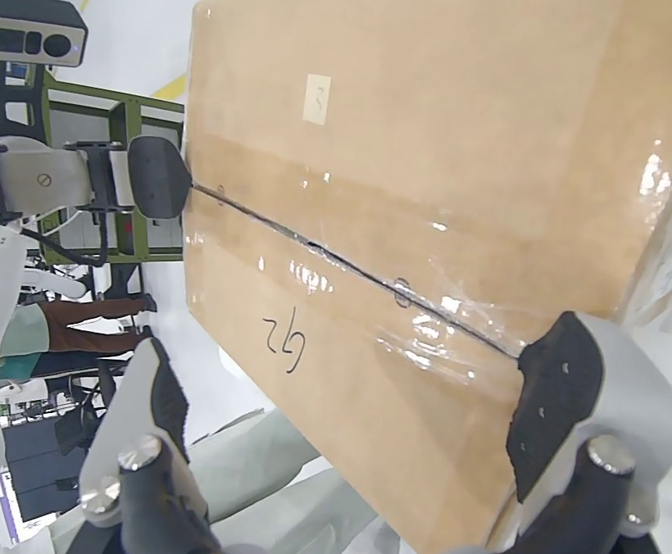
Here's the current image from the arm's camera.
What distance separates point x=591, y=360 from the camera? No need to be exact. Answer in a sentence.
The distance from the camera to point x=591, y=360 is 8 cm.
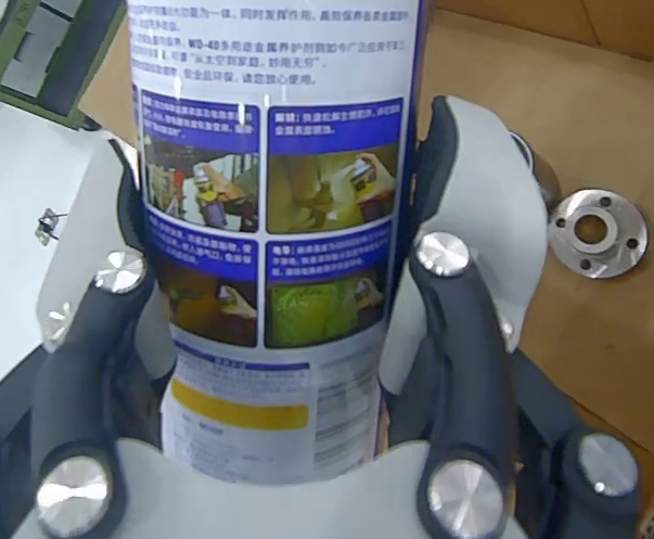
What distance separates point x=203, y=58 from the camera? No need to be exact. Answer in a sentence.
The distance from the camera to point x=203, y=58 is 8 cm.
